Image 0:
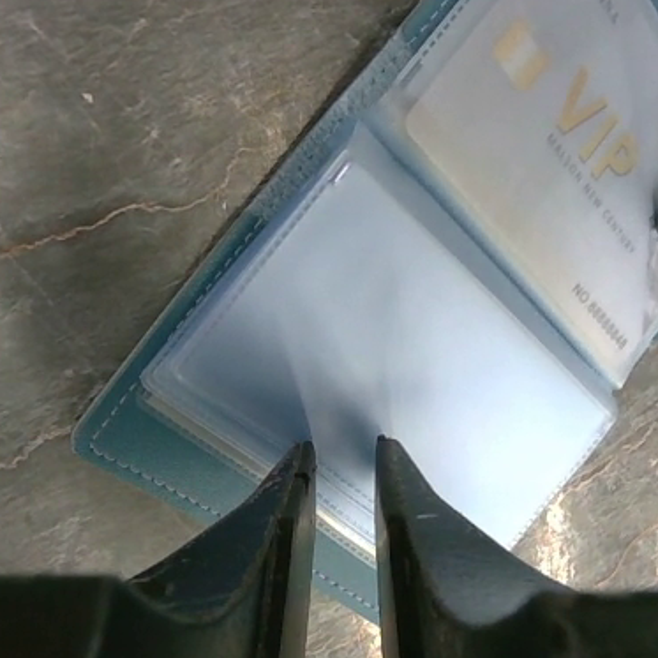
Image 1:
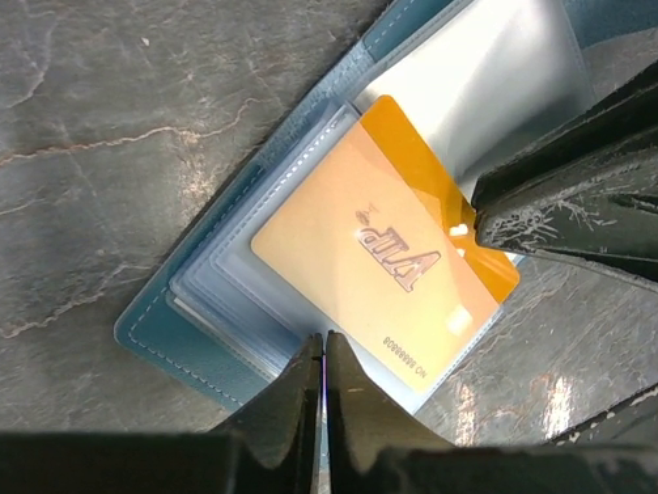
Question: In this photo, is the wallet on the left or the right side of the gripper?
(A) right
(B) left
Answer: A

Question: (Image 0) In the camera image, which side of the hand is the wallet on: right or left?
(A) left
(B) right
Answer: B

